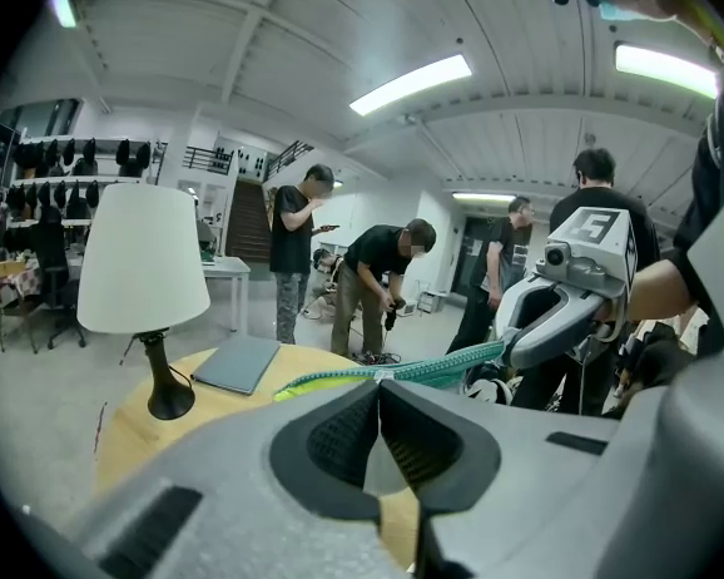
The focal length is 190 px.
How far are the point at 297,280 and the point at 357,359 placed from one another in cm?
93.1

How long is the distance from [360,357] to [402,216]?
2815mm

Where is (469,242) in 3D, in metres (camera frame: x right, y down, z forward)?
(2.725, -1.209, 4.309)

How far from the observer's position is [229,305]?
2.402 m

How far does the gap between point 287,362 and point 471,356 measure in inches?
18.84

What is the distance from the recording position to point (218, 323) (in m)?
1.873

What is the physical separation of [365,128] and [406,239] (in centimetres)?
240.8

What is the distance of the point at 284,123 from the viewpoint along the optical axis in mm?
2212

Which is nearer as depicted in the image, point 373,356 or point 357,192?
point 373,356

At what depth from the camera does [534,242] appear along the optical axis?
346.0 centimetres

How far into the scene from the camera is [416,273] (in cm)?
371.8

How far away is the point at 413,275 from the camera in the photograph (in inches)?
145.35

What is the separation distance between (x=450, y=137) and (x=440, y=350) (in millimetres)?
3021

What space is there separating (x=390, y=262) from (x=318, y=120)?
2.703 metres

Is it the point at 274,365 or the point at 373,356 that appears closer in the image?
the point at 274,365

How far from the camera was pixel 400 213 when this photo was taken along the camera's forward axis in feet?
11.440

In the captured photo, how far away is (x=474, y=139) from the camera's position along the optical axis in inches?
76.48

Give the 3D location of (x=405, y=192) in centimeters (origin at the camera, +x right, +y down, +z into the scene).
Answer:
(82.7, -191.2, 339.1)

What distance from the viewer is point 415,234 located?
1218mm

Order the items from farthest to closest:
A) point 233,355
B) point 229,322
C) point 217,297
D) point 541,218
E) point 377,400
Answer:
point 541,218 → point 217,297 → point 229,322 → point 233,355 → point 377,400

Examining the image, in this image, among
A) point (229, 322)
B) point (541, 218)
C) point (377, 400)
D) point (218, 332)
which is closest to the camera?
point (377, 400)

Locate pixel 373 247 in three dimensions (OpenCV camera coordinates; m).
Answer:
(0.087, -0.317, 1.395)

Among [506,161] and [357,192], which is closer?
[506,161]
